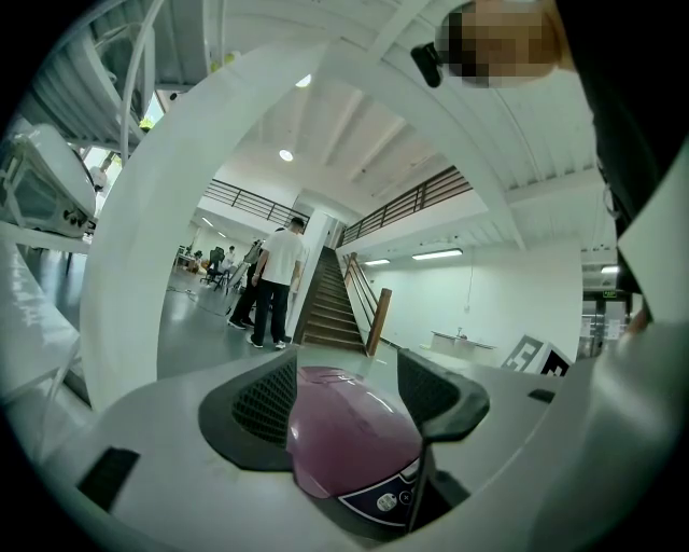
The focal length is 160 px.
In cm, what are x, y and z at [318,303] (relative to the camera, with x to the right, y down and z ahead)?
(-64.5, 63.8, 339.3)

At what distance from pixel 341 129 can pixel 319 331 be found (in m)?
6.367

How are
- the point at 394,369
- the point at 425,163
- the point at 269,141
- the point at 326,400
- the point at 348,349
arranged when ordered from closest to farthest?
the point at 326,400 → the point at 394,369 → the point at 348,349 → the point at 425,163 → the point at 269,141

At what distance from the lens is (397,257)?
16.213ft

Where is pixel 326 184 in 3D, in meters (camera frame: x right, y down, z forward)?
(-0.987, -4.060, 6.834)

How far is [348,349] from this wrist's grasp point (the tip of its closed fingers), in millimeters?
2941

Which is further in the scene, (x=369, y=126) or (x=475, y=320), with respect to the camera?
(x=369, y=126)

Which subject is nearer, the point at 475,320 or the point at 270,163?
the point at 475,320

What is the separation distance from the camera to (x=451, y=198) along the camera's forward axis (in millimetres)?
2188

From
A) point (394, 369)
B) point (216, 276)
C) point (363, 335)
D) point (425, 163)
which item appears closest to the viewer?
point (394, 369)

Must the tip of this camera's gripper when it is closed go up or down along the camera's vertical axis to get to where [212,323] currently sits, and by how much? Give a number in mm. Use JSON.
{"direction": "down", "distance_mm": 630}

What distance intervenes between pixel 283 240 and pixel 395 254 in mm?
3707

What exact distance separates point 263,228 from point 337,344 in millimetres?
5144

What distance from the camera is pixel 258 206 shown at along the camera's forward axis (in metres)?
5.539

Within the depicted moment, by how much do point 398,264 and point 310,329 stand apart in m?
3.331

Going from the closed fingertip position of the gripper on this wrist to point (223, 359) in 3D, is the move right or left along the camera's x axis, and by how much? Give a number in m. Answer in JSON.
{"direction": "left", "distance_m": 1.179}

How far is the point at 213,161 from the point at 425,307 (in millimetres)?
4031

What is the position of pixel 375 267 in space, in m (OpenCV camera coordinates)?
(0.996, -0.214, 5.950)

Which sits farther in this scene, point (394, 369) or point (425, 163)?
point (425, 163)

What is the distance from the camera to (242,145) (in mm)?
5028

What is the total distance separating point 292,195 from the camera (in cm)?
635.1

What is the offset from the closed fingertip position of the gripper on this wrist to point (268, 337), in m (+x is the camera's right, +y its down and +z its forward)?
(-1.157, 0.875, 2.000)

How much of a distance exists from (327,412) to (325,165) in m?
8.365

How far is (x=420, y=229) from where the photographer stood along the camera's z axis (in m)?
2.757

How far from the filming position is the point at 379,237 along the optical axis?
3955mm

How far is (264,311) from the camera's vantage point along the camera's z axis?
1.813 meters

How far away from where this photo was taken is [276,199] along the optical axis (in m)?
6.012
